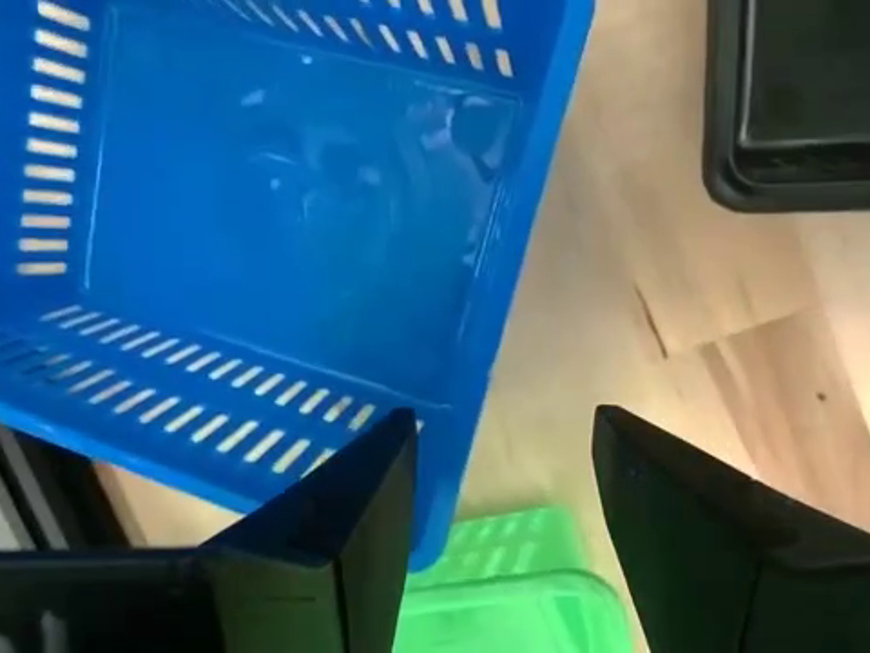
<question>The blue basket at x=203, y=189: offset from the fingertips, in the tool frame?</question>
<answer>Left 82 mm, up 36 mm and forward 77 mm</answer>
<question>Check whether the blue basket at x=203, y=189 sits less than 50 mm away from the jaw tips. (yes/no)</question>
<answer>No</answer>
